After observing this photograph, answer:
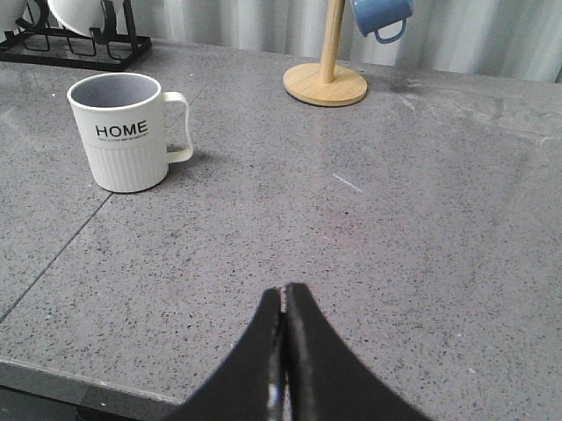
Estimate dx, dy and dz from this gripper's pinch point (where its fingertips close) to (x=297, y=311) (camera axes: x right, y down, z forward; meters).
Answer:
(0.001, -0.007, -0.020)

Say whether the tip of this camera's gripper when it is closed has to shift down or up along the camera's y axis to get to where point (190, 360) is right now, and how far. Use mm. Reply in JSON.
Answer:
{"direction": "down", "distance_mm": 78}

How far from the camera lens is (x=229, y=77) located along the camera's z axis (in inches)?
26.74

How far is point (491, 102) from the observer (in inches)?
25.48

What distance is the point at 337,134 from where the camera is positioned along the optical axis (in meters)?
0.552

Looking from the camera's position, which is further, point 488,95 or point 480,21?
point 480,21

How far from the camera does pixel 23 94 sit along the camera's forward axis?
602mm

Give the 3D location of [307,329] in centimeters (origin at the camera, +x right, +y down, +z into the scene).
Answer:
(0.6, 2.6, 8.9)

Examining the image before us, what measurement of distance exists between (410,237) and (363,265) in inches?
2.48

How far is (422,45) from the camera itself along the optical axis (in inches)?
31.47

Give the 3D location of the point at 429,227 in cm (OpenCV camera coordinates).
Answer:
(14.6, 2.6, 41.7)

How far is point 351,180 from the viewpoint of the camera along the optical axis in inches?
18.68

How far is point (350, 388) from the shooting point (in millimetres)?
68

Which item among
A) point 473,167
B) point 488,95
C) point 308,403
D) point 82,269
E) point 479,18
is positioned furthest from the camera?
point 479,18

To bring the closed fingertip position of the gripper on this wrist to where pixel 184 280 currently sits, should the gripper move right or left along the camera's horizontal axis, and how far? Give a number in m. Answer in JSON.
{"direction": "left", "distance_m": 0.079}

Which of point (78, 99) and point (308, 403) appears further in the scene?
point (78, 99)

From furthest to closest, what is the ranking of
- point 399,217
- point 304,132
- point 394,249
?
point 304,132
point 399,217
point 394,249

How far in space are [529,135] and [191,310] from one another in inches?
19.40

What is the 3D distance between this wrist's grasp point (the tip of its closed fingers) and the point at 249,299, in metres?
0.231

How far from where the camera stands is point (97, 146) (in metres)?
0.402

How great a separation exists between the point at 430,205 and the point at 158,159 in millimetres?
281

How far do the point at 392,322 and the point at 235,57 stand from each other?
56.1 cm

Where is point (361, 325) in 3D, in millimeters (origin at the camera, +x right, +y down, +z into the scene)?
(62, 95, 326)

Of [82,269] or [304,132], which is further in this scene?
[304,132]

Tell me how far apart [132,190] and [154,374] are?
203 mm

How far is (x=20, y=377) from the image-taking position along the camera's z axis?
0.978 feet

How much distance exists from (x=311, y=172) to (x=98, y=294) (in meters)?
0.250
